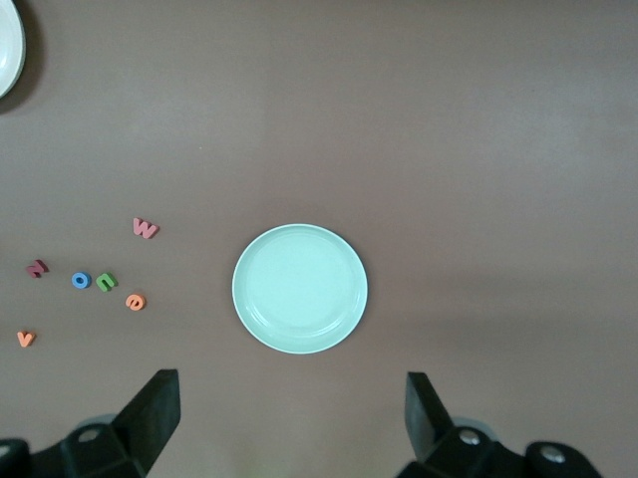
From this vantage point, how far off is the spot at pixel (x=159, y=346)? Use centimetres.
approximately 61.4cm

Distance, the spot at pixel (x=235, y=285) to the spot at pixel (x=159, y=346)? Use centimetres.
approximately 17.2cm

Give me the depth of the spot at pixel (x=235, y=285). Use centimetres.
approximately 57.1cm

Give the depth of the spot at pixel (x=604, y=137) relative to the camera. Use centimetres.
approximately 54.0cm

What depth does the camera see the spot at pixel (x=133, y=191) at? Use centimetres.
approximately 57.4cm

